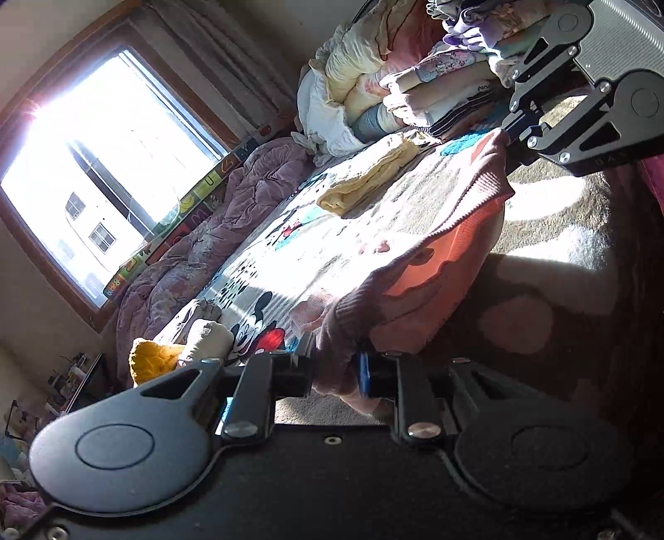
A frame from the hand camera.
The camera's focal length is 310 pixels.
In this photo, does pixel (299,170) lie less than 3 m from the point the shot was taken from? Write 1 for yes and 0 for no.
1
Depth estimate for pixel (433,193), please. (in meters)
about 0.476 m
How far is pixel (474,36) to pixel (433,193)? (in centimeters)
about 33.3 cm
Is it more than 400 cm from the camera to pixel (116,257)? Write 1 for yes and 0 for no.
0
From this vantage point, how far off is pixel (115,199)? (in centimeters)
about 158.1 cm
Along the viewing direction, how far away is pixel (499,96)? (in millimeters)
about 541 mm
